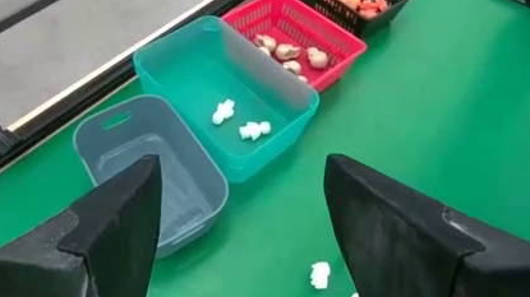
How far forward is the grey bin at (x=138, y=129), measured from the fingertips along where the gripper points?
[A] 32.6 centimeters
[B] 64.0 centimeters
A
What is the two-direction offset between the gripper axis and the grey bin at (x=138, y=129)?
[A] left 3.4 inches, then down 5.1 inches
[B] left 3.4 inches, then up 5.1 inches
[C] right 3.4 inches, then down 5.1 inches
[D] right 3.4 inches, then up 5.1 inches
A
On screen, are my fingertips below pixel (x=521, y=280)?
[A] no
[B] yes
A
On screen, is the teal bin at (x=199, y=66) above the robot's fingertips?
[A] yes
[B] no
A
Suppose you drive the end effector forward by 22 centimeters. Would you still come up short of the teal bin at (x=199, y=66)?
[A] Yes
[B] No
A
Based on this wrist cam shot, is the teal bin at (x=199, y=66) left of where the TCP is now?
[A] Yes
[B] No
A
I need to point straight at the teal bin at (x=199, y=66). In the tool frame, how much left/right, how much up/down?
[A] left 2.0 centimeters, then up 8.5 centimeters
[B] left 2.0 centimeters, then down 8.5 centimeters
B
